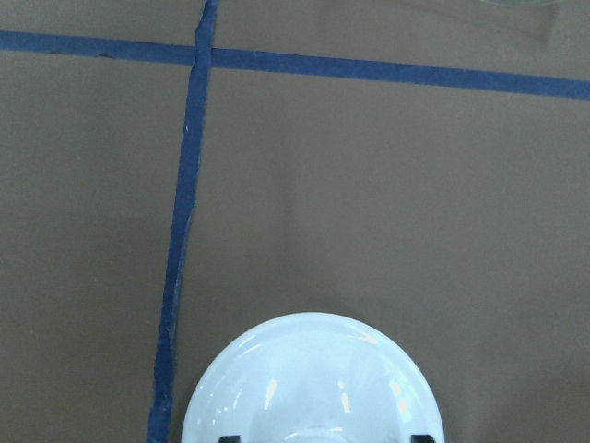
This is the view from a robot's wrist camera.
the lid at [313, 384] z-depth (millimeters):
186
the surface at [34, 353] z distance from camera (millimeters):
194
camera depth of the surface at [501, 39] (millimeters):
213
the surface at [116, 359] observed depth (millimeters):
194
camera range to the surface at [515, 142] (millimeters):
207
the surface at [34, 353] / the lid at [313, 384] distance (millimeters):
127
the surface at [395, 238] depth from viewpoint (millimeters):
201
estimated 3D distance, the surface at [103, 404] to the surface at [92, 224] (millimeters):
82
